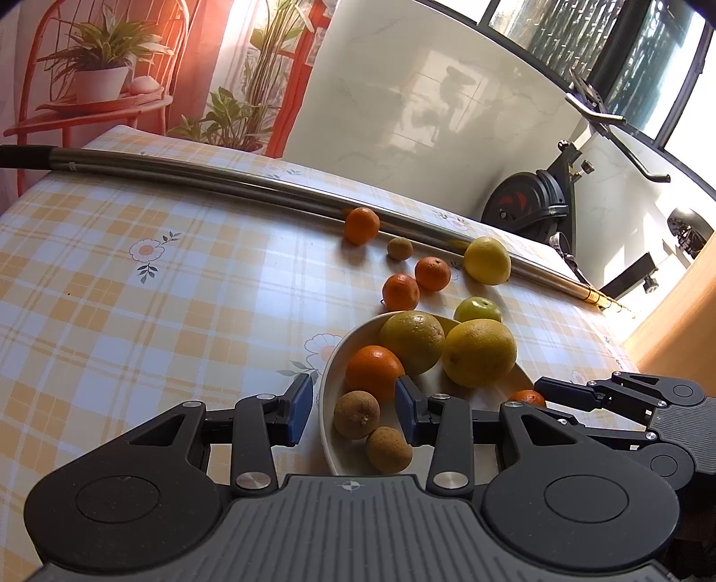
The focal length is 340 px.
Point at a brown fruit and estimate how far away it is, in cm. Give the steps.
Position in the image: (357, 414)
Edge pixels: (333, 415), (380, 415)
Span in pixels = 380 − 333 = 47 px
Actual span ≈ 2.7 cm
Distance = focal length × actual span / span in pixels = 340 × 2.7 / 47 = 19.5 cm
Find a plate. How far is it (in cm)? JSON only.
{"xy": [327, 394], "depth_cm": 18.9}
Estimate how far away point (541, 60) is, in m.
1.189
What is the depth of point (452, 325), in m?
0.274
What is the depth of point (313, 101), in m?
1.183
